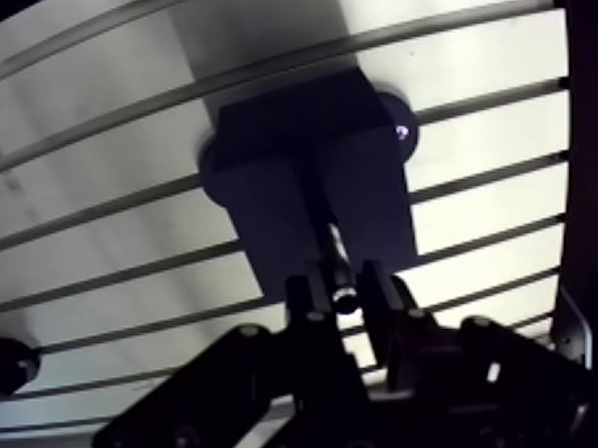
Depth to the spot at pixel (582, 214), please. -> 157.5 centimetres.
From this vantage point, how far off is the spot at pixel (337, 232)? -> 20.2 centimetres.
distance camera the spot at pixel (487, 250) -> 32.6 centimetres.
